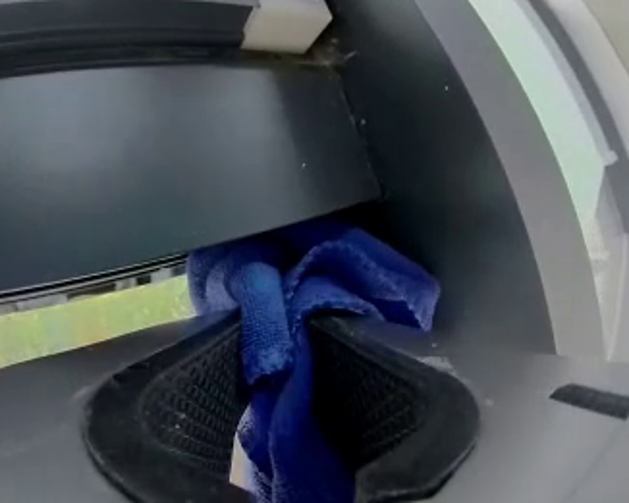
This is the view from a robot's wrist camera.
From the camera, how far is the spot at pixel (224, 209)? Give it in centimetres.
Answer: 8.1
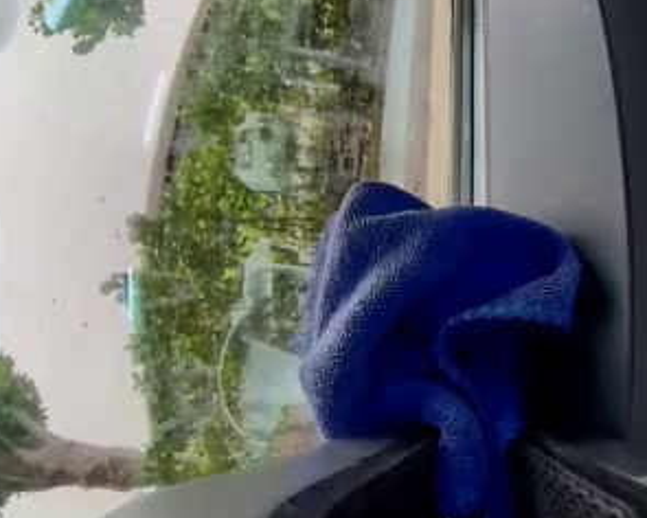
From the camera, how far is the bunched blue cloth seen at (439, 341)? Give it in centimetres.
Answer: 9.0
